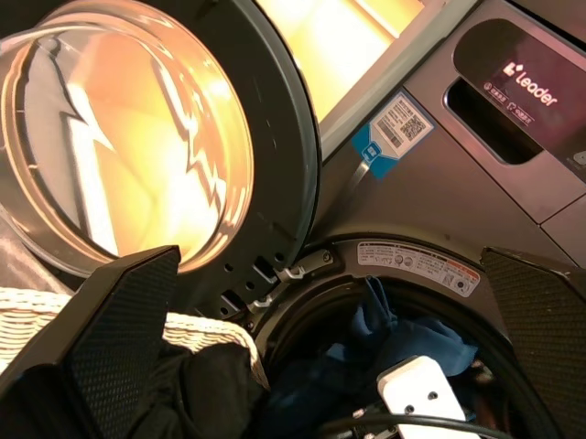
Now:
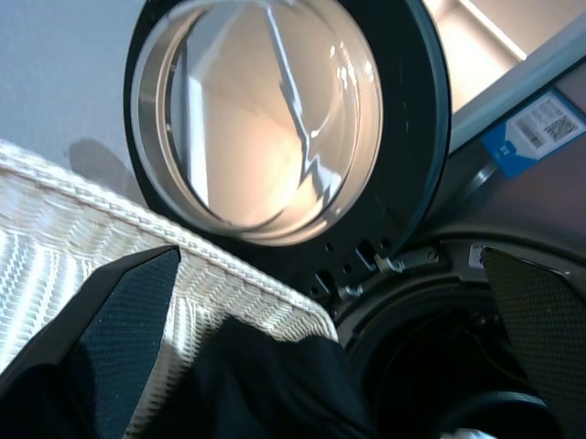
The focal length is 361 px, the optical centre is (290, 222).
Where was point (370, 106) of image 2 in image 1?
[235, 128]
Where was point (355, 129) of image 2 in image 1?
[225, 153]
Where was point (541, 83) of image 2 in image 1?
[392, 84]
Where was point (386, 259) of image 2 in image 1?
[285, 270]
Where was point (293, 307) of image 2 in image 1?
[205, 333]
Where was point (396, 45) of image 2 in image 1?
[248, 65]
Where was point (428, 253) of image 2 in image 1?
[324, 256]
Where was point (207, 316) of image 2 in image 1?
hidden
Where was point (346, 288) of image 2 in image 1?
[254, 303]
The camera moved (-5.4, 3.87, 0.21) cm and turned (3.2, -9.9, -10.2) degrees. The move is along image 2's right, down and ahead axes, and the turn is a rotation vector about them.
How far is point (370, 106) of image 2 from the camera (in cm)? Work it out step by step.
Match in image 1: (235, 128)
Lens distortion: small
Corrected for the turn = (235, 128) rotated by (-3.2, 9.9, 10.2) degrees = (313, 147)
Parallax in x = 313 − 370 = -57 px
Pixels from centre = 313 − 290 = 23 px
Depth = (focal length × move right − pixels from centre × move ahead) ÷ parallax = (361 × (-5.4) − 23 × 0.21) ÷ (-57) = (-1949.4 − 4.83) ÷ (-57) = -1954.23 ÷ (-57) = 34.3 cm
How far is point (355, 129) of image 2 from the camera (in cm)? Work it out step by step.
Match in image 1: (225, 153)
Lens distortion: small
Corrected for the turn = (225, 153) rotated by (-3.2, 9.9, 10.2) degrees = (299, 170)
Parallax in x = 299 − 355 = -56 px
Pixels from centre = 299 − 290 = 9 px
Depth = (focal length × move right − pixels from centre × move ahead) ÷ parallax = (361 × (-5.4) − 9 × 0.21) ÷ (-56) = (-1949.4 − 1.89) ÷ (-56) = -1951.29 ÷ (-56) = 34.8 cm
